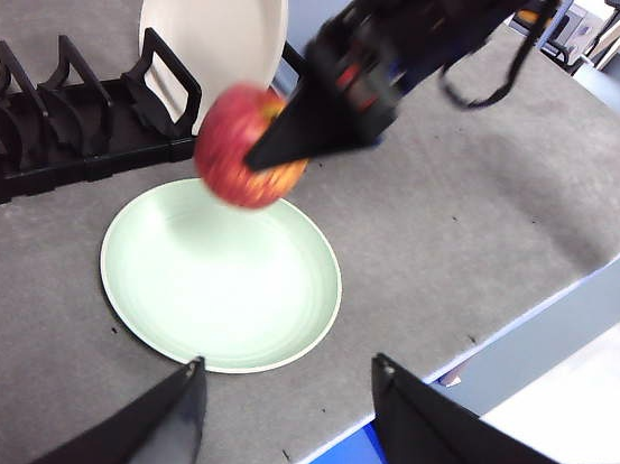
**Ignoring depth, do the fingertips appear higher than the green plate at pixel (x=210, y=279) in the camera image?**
No

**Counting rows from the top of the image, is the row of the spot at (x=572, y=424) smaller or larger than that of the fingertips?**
Larger

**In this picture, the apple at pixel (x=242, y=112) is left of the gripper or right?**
Left!

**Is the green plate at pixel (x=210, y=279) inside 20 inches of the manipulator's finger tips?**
yes

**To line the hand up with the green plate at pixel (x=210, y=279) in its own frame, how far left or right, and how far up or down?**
Left by 2.7 inches; down by 3.5 inches

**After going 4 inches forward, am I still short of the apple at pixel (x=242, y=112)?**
yes

